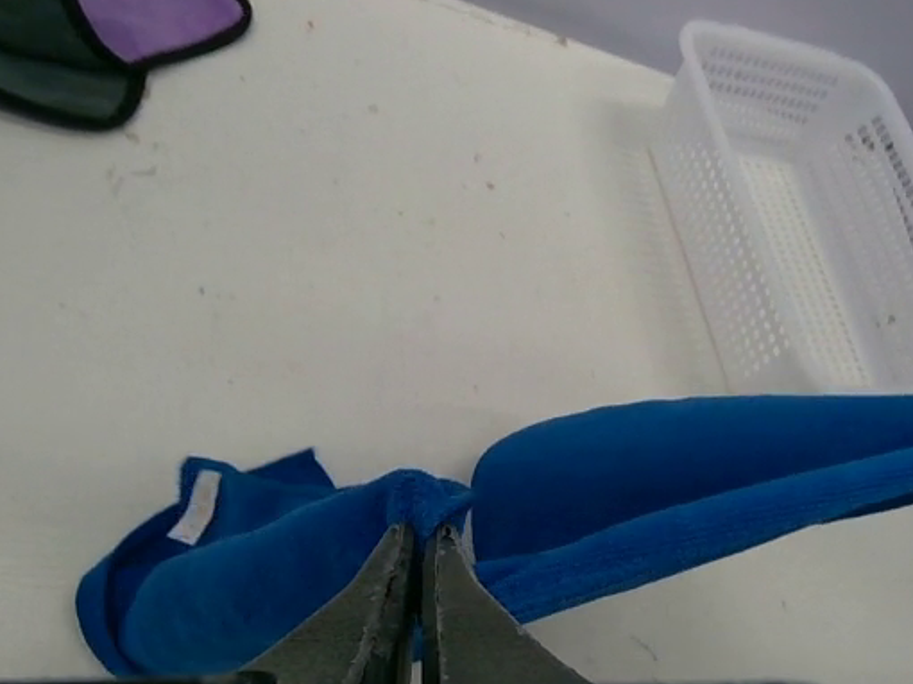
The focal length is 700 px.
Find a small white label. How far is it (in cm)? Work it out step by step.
Position in the image: (187, 532)
Opposite edges: (182, 541), (217, 471)
Span in pixels = sqrt((217 - 182)^2 + (541 - 471)^2) = 78 px
True span ≈ 4.3 cm
Depth = focal length * true span / span in pixels = 700 * 4.3 / 78 = 38.6 cm
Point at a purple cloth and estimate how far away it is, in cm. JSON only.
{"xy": [147, 24], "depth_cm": 47.5}
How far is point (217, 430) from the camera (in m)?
0.404
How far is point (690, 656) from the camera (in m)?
0.475
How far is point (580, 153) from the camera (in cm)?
61.9
